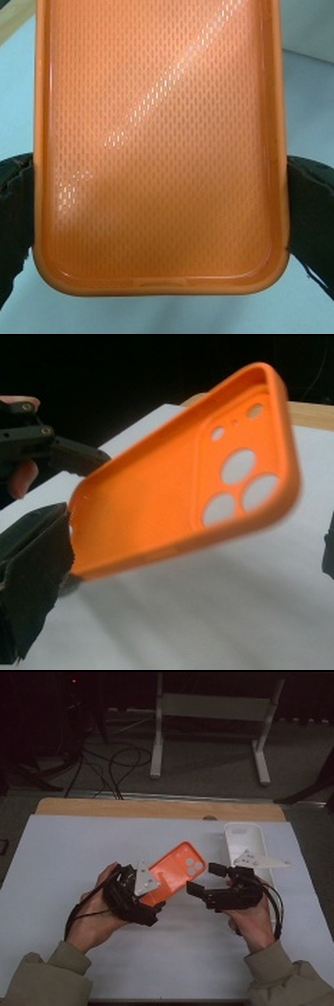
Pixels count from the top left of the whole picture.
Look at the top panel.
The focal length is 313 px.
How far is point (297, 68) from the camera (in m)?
0.254
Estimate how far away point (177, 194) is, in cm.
9.1
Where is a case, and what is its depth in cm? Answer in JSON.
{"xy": [158, 134], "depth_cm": 9.3}
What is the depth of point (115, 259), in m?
0.089
